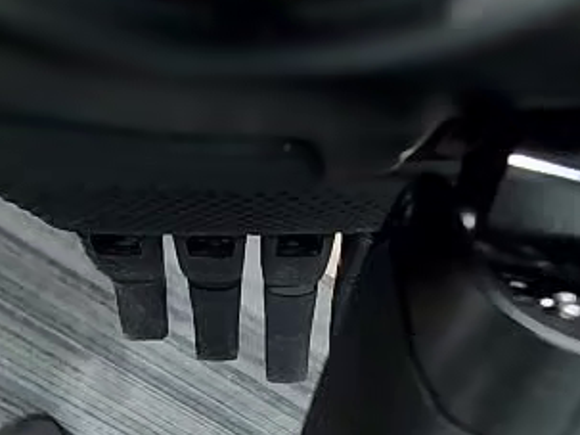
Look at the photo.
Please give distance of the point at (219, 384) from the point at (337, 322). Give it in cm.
That's roughly 53.6 cm.

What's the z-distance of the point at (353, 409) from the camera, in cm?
It's about 6.2 cm away.

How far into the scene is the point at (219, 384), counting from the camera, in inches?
The camera is 22.7 in from the point at (219, 384).

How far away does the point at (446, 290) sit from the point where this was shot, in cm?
Around 5.5 cm.

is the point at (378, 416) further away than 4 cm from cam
Yep

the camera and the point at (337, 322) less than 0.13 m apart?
Yep

